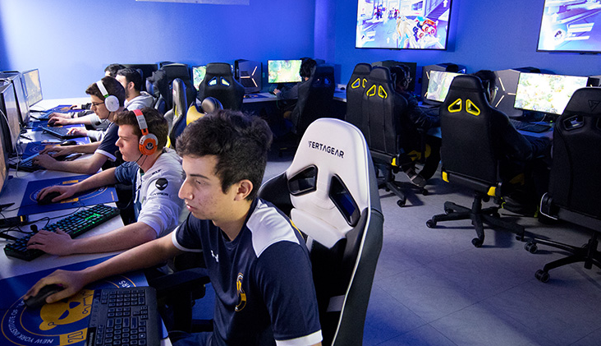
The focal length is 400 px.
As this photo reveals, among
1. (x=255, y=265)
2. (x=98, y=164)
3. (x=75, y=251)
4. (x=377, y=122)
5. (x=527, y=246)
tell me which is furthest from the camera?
(x=377, y=122)

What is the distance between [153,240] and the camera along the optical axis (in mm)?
1382

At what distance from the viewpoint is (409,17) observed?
5.07 meters

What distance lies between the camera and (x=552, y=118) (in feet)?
12.1

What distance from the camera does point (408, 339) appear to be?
2123 mm

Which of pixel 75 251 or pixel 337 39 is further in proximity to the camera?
pixel 337 39

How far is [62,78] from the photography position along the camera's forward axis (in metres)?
4.74

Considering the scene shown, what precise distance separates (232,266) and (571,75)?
12.4 feet

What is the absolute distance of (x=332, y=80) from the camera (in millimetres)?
4837

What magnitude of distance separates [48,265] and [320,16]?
5.95 meters

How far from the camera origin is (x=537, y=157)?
316 centimetres

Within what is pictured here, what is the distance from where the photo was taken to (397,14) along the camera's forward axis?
521 cm

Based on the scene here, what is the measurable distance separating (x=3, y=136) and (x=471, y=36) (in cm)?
453

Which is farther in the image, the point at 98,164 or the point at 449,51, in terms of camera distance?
the point at 449,51

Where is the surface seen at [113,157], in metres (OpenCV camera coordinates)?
(-1.12, -0.10, 2.28)

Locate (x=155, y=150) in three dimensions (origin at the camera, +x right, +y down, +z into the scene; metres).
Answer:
(-0.66, -0.10, 1.75)

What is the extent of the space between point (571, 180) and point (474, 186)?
63cm

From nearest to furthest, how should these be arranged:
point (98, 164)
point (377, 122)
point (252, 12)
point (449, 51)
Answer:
point (98, 164), point (377, 122), point (449, 51), point (252, 12)

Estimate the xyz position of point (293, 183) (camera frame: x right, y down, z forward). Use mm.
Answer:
(-29, 30, 1353)

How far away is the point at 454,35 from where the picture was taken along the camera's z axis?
469cm

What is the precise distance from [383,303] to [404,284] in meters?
0.25

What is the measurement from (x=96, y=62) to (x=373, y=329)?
4.64 meters

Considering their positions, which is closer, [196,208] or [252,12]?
[196,208]
